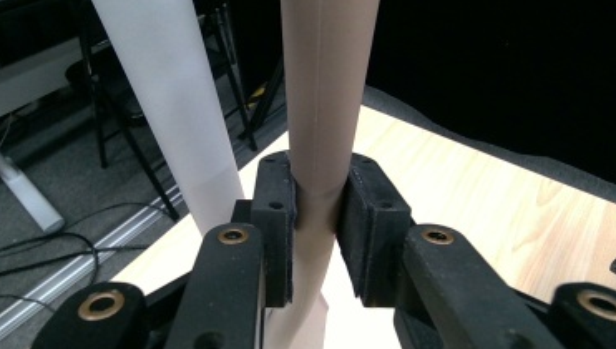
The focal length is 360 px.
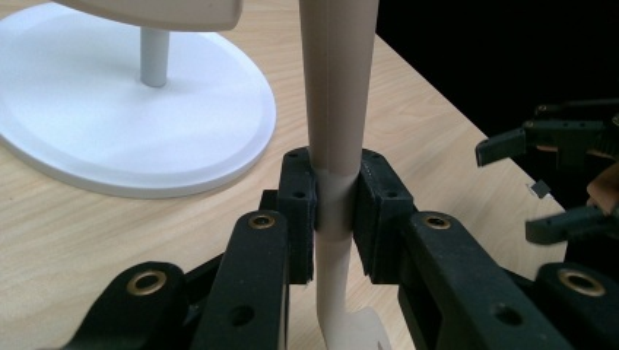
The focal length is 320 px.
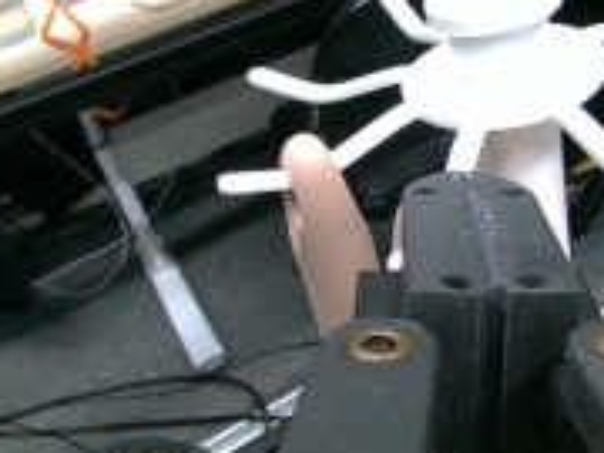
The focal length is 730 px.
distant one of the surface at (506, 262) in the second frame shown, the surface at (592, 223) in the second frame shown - the surface at (506, 262) in the second frame shown
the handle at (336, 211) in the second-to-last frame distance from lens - 10.1 centimetres
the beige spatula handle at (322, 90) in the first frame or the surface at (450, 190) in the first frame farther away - the surface at (450, 190) in the first frame
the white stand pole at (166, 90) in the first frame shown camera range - 8.1 centimetres
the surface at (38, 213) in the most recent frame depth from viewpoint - 212.5 centimetres
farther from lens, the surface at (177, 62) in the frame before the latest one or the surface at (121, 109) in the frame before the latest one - the surface at (177, 62) in the frame before the latest one
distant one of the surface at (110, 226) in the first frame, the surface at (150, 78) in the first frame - the surface at (110, 226) in the first frame
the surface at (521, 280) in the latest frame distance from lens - 8.4 centimetres
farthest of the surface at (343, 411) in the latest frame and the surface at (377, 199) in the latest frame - the surface at (377, 199) in the latest frame
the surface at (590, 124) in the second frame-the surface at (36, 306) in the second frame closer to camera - the surface at (36, 306) in the second frame
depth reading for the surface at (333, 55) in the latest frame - 101.1 centimetres
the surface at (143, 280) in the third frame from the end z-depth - 39.2 centimetres
